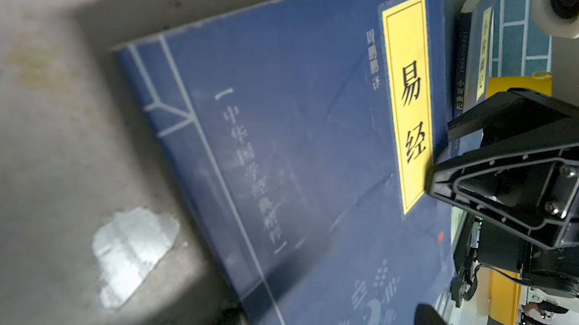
Input: In the wrist image, what vertical offset does the yellow label at pixel (x=403, y=18) have from the end effector's pointing axis?
Options: 0.073 meters down | 0.073 meters up
Output: 0.073 meters up
Input: Please state the horizontal and vertical adjustment that aligns the gripper's axis with the book at pixel (x=291, y=94).
Options: 0.010 meters to the left, 0.059 meters up | 0.010 meters to the left, 0.059 meters down
Output: 0.010 meters to the left, 0.059 meters up
Input: fingertips to the yellow label at pixel (x=403, y=18), forward component along the tool axis only?
Options: 0.032 meters | 0.081 meters | 0.051 meters
Output: 0.081 meters
Input: How far across, left or right, is the yellow label at pixel (x=403, y=18) from the jaws?
Options: 0.035 meters to the right | 0.035 meters to the left
Output: 0.035 meters to the right
Input: How far should I advance the hand so its fingertips are level with the book at pixel (x=291, y=94)?
Options: 0.083 meters | 0.026 meters | 0.046 meters | 0.147 meters
Output: 0.026 meters
